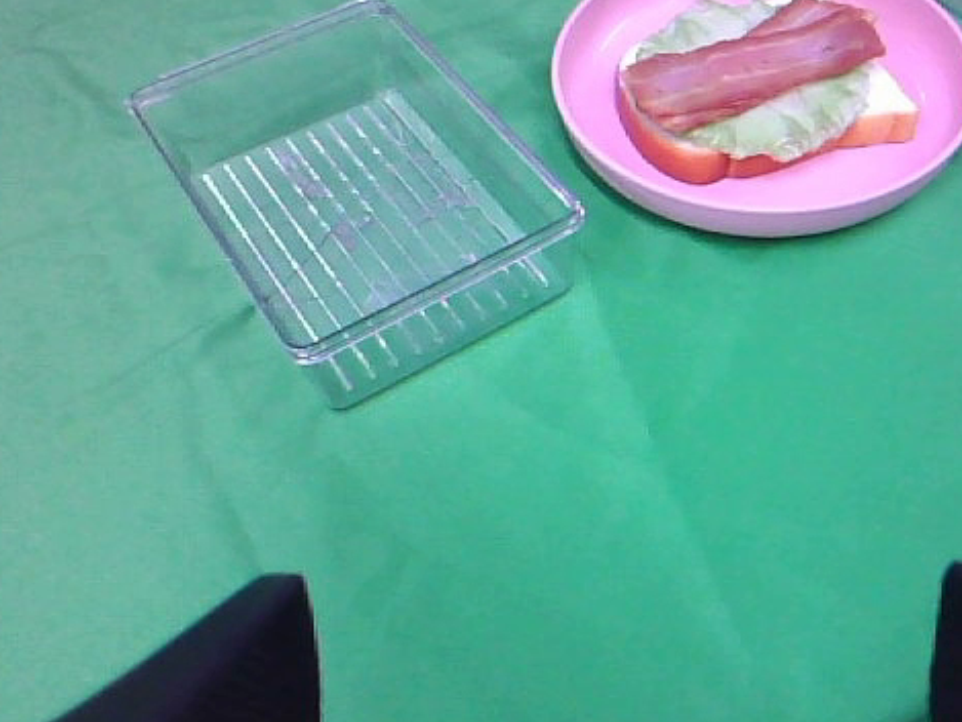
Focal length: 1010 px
Prompt: Distance the end effector must still advance to draw level with the sandwich at (751, 89)? In centimeters, please.
Response: Roughly 40.6cm

Prompt: What horizontal-and-vertical displacement aligns the gripper with the sandwich at (751, 89)? In centimeters, please.
Response: Right: 6.9cm; up: 2.7cm

Prompt: quick check: the plate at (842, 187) left or right of the tool tip
Response: Right

Prompt: How far from the camera would you say the plate is? In centimeters, please.
Response: Roughly 49.0cm

